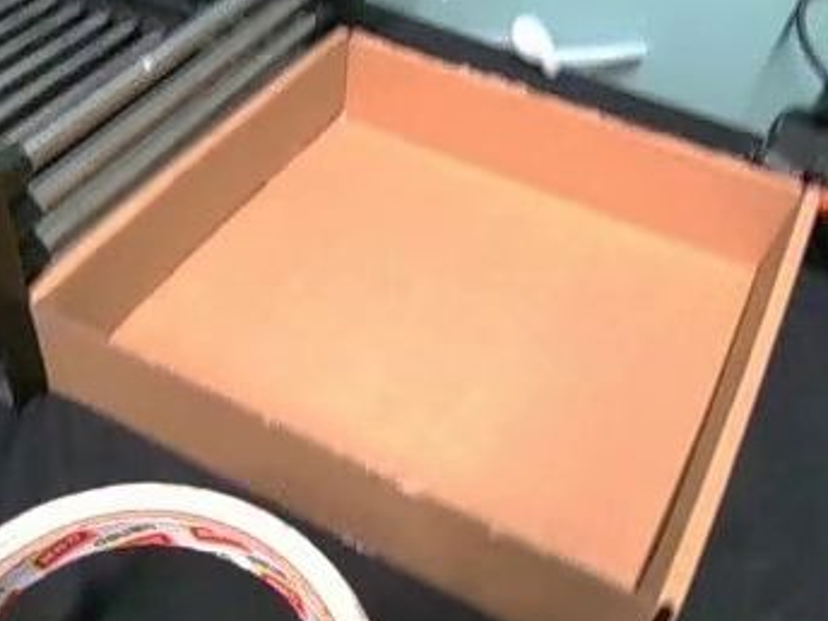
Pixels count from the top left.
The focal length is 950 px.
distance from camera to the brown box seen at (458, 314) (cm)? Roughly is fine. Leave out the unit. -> 34
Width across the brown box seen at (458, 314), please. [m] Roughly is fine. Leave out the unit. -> 0.20
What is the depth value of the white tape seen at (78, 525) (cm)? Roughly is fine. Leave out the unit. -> 19
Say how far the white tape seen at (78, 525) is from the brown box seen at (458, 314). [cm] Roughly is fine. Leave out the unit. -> 19
